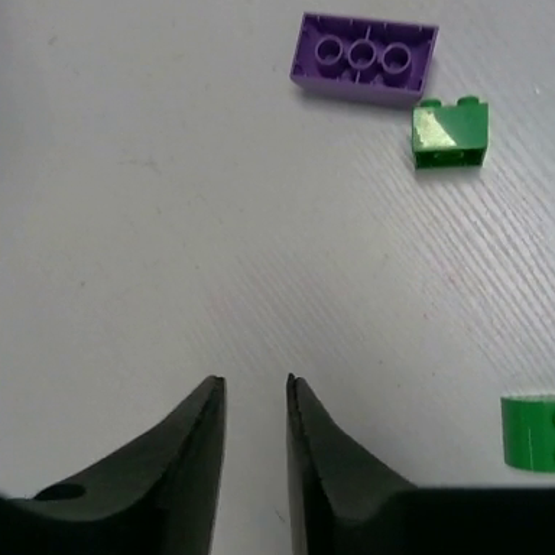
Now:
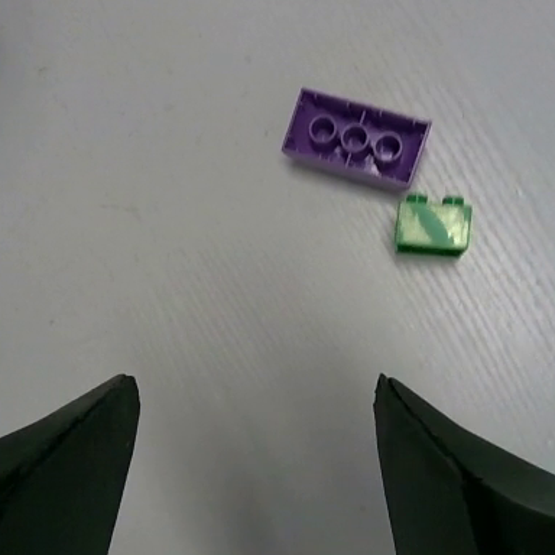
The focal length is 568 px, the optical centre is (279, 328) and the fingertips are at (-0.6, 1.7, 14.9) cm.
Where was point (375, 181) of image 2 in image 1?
[386, 96]
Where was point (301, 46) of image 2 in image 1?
out of view
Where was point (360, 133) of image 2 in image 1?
[367, 49]
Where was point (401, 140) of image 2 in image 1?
[408, 50]
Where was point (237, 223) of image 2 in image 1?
[253, 161]
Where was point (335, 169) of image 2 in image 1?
[345, 91]
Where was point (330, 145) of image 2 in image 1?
[337, 66]
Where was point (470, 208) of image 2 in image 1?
[486, 107]
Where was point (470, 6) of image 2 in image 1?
out of view
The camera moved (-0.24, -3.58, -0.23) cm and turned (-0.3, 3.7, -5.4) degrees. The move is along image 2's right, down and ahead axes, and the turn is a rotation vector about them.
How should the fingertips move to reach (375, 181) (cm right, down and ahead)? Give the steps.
In image 1: (386, 96)
Lens distortion: small
Without the rotation = (386, 96) rotated by (0.3, -3.7, 5.4) degrees = (370, 104)
Shift in y = 104 - 181 = -77 px
Pixels from centre = 104 - 328 = -224 px
Depth = (focal length · move down - pixels from centre · move ahead) / shift = (568 · (-3.58) - (-224) · (-0.23)) / (-77) = (-2033.44 - 51.52) / (-77) = -2084.96 / (-77) = 27.1 cm
Right of the camera = (x - centre x) · depth / focal length = (375 - 279) · 27.1 / 568 = 4.6 cm
Down from the camera = (y - centre y) · depth / focal length = (181 - 328) · 27.1 / 568 = -7.0 cm
From the fingertips = (right, down, depth) - fingertips = (4.6, -7.0, 27.1) - (-0.6, 1.7, 14.9) = (5.2, -8.7, 12.2) cm
Is that point where the fingertips would close? no
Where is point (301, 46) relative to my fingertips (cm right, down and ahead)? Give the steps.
In image 1: out of view, so can't triangulate
Estimated depth ≈ 29.2 cm
Right of the camera = (x - centre x) · depth / focal length = (301 - 279) · 29.2 / 568 = 1.1 cm
Down from the camera = (y - centre y) · depth / focal length = (46 - 328) · 29.2 / 568 = -14.5 cm
From the fingertips = (right, down, depth) - fingertips = (1.1, -14.5, 29.2) - (-0.6, 1.7, 14.9) = (1.7, -16.2, 14.3) cm
Is that point where the fingertips would close? no
